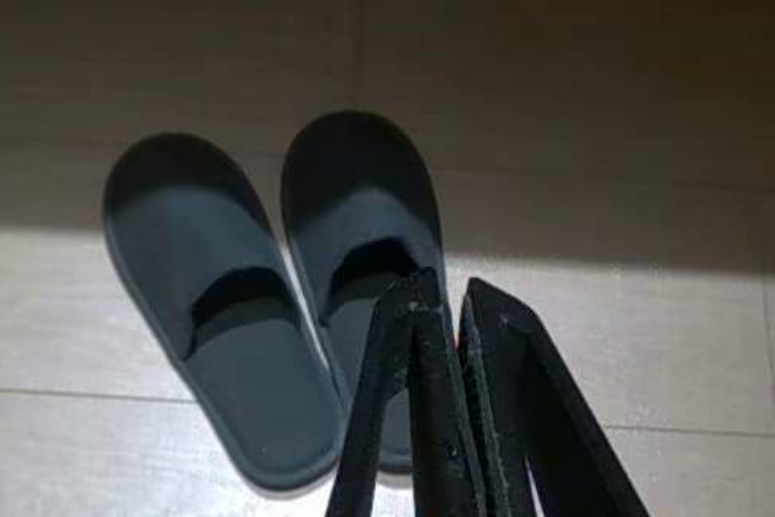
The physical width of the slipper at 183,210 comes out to 9.8 centimeters.
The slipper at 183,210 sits 68.5 centimeters from the camera.
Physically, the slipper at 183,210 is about 27.0 centimeters in length.
